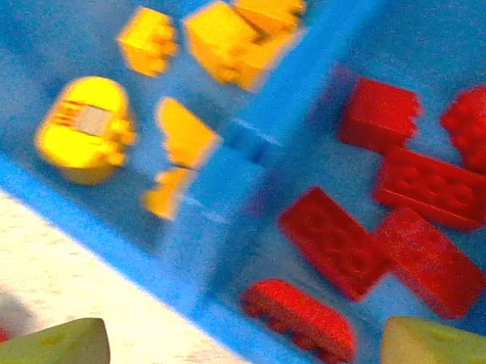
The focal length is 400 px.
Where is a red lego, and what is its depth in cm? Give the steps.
Pixel: (319, 328)
Endpoints: (248, 287), (354, 351)
Span in pixels = √((354 - 248)² + (351 - 287)²) = 124 px
Real span ≈ 6.1 cm
Depth = focal length · real span / span in pixels = 400 · 6.1 / 124 = 19.7 cm
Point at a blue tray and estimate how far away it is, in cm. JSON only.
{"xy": [439, 16], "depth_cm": 23.1}
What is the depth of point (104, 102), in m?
0.24
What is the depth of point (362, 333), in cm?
23.1
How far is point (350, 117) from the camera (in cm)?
24.5
